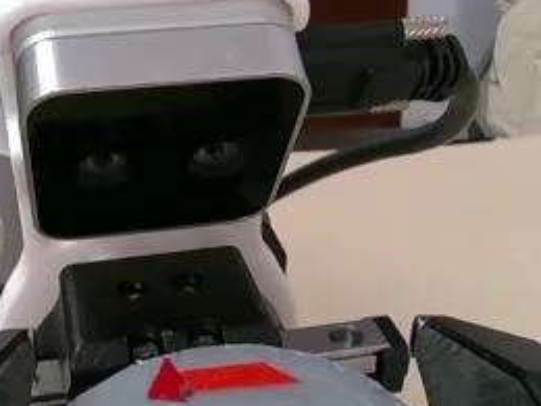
[request] Can you tell how far pixel (236, 242) is from the camera?
(A) 6.5 inches (B) 3.1 inches
[reply] A
[request] Pixel (188, 236) to pixel (150, 26), how far?
(A) 4.1 inches (B) 1.9 inches (C) 2.8 inches
[reply] B
[request] I'm trying to tell which is farther from the camera, pixel (450, 348) or pixel (188, 236).
(A) pixel (450, 348) (B) pixel (188, 236)
[reply] B
[request] Compute the norm of the vector from pixel (163, 375) to pixel (236, 242).
(A) 1.4 inches (B) 5.9 inches (C) 2.9 inches
[reply] C
